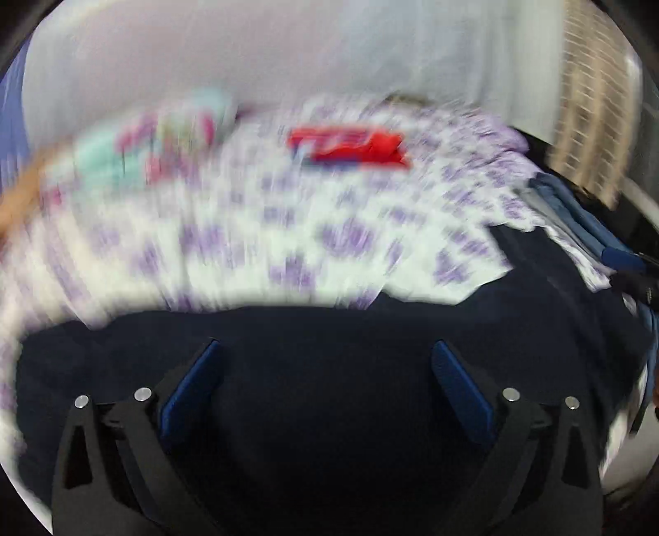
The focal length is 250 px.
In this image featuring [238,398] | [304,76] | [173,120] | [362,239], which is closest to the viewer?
[238,398]

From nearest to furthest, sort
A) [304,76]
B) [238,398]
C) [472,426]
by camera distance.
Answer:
[472,426] → [238,398] → [304,76]

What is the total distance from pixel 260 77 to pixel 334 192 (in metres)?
0.552

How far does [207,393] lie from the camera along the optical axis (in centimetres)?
8.5

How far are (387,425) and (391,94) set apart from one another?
0.827 metres

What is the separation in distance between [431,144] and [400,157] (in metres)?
0.192

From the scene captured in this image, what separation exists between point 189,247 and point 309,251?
128 millimetres

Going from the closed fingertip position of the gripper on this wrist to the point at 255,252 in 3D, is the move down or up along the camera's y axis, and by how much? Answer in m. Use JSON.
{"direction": "up", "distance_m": 0.052}

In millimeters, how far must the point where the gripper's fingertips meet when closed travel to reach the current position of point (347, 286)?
89

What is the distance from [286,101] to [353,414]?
0.797 m

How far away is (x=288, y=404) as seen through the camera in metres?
0.094

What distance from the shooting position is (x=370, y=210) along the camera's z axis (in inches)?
12.18

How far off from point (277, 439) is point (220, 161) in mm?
478

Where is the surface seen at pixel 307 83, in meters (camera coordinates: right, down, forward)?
(-0.057, -0.551, 0.598)

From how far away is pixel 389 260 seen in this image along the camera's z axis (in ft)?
0.787

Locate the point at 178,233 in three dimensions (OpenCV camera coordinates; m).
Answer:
(-0.159, -0.040, 0.236)

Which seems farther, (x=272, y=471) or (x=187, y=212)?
(x=187, y=212)

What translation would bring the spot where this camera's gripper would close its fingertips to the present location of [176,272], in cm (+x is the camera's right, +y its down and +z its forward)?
(-13.6, -3.3, 7.0)

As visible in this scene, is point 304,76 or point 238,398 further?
point 304,76

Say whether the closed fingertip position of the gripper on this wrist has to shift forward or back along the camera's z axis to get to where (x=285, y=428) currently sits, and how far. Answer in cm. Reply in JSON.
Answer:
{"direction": "back", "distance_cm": 4.4}

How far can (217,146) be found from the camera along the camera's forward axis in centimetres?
49.3

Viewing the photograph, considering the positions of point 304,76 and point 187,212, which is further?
point 304,76

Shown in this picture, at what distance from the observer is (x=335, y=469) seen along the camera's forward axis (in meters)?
0.076

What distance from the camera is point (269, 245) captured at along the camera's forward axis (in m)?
0.250

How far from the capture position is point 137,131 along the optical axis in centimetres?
28.9

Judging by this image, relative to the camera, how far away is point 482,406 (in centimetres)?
6.0

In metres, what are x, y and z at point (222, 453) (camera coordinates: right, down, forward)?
(-0.041, 0.072, 0.074)
